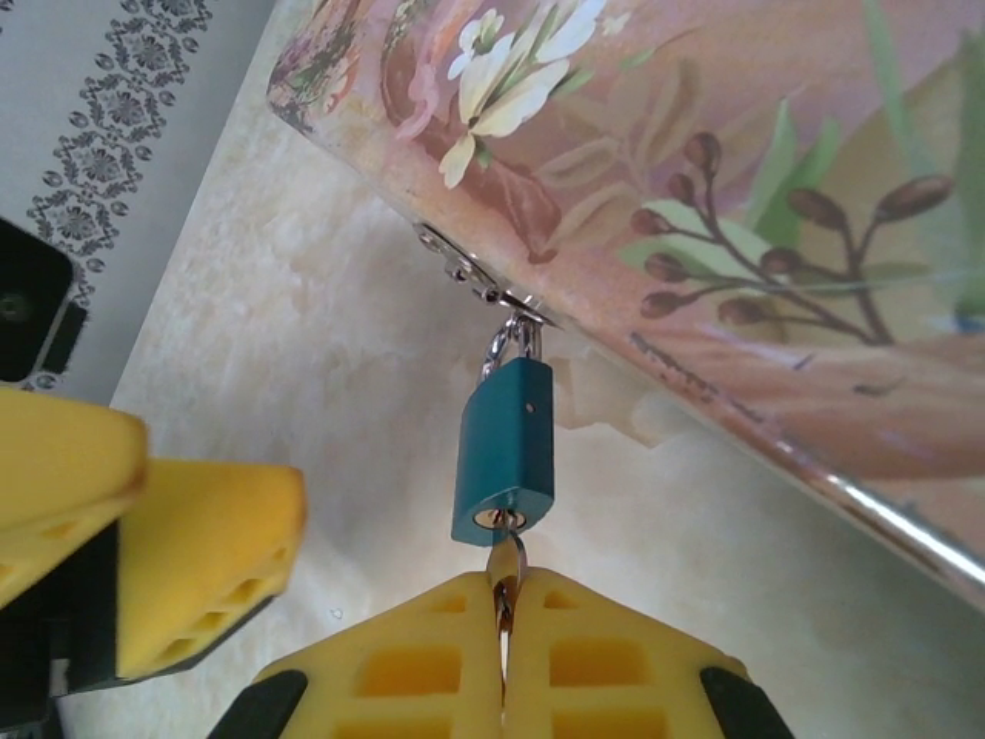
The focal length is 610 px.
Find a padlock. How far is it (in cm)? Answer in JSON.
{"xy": [504, 478], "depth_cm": 8.9}
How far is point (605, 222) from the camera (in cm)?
6.4
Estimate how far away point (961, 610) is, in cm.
10.0
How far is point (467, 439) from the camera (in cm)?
9.9
